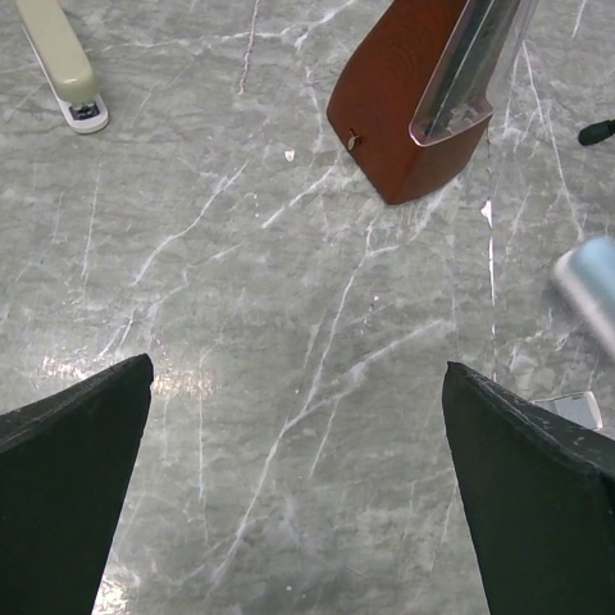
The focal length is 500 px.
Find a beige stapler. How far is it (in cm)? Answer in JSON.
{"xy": [57, 48], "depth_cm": 33.4}
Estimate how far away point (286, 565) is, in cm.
32.3
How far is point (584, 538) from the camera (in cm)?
6.9
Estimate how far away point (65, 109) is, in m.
0.366
